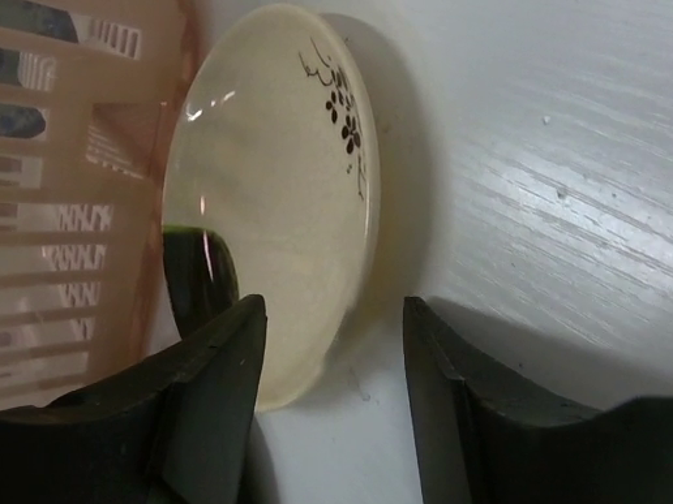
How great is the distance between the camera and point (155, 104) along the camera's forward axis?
0.255 metres

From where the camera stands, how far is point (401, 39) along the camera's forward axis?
0.155 m

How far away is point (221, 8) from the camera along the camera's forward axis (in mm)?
247

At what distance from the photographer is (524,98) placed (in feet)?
0.402

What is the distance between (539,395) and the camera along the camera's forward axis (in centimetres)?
7.6

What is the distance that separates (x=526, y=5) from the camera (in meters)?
0.122

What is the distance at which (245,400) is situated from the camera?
122 mm

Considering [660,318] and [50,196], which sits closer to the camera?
[660,318]

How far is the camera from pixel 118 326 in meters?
0.297

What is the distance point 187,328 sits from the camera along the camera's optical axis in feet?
0.778

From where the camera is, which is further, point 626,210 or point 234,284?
point 234,284

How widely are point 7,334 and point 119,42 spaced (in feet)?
0.498

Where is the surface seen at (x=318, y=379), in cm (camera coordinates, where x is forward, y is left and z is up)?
(18.5, 0.6, -4.6)

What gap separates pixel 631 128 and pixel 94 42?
217mm

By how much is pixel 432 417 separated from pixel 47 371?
0.845 feet

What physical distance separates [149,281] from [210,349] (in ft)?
0.705

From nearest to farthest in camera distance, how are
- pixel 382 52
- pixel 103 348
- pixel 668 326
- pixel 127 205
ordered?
1. pixel 668 326
2. pixel 382 52
3. pixel 127 205
4. pixel 103 348

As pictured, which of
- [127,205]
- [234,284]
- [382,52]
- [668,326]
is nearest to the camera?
[668,326]

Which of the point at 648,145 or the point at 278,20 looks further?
the point at 278,20

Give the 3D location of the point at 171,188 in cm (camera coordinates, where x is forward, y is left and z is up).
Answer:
(25.9, 8.3, 3.2)

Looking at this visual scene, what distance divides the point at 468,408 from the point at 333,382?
0.112 metres

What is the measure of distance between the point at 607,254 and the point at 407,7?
0.312 ft

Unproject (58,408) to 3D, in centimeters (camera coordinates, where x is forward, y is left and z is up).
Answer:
(7.0, 3.8, -2.1)
